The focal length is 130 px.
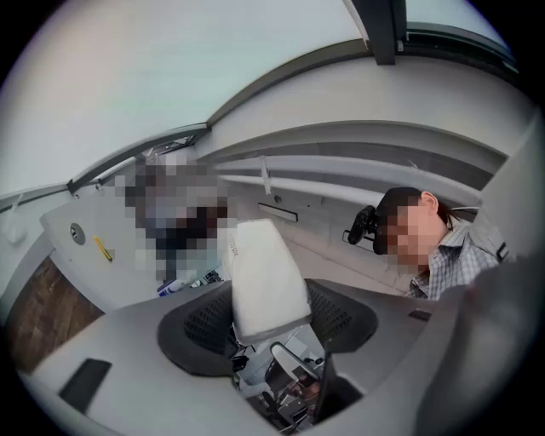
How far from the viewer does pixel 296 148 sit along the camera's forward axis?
1.773 metres

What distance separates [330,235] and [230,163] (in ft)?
8.656

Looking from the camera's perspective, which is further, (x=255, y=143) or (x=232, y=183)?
(x=232, y=183)

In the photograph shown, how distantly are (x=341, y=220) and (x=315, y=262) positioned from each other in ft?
5.034

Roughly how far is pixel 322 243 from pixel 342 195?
2690 millimetres

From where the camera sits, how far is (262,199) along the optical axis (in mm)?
3928

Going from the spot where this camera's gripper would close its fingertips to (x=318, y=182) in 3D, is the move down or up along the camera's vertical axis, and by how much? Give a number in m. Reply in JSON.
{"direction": "up", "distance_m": 0.347}

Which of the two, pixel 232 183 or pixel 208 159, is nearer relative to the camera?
pixel 208 159

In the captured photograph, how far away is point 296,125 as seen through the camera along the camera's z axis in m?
0.656

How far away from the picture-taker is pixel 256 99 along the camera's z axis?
73.4cm

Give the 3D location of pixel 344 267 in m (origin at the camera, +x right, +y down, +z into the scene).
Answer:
(1.991, 1.340, 3.010)

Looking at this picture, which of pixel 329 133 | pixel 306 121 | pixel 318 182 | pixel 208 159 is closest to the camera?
pixel 306 121

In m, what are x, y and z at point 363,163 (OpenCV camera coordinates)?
(0.578, -0.331, 0.658)

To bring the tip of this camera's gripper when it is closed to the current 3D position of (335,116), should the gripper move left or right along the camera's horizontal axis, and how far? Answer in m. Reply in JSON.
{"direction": "right", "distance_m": 0.314}

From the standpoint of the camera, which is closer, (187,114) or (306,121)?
(306,121)

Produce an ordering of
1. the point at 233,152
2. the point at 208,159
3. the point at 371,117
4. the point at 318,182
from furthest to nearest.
the point at 208,159 > the point at 233,152 > the point at 318,182 > the point at 371,117

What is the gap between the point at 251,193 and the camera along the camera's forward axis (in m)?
4.123

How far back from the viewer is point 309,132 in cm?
83.7

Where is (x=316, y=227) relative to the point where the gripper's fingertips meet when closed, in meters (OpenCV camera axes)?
(1.166, 0.206, 2.996)

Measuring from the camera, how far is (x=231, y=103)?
2.763 ft

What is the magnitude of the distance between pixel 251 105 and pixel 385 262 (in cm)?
344.8

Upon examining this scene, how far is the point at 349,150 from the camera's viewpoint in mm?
1462

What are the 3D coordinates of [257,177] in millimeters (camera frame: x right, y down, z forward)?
(-146, -492, 1536)

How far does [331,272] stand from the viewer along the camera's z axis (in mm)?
3009

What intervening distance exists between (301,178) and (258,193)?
6.308 ft

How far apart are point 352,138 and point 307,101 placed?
368mm

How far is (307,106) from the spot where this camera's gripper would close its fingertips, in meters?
0.818
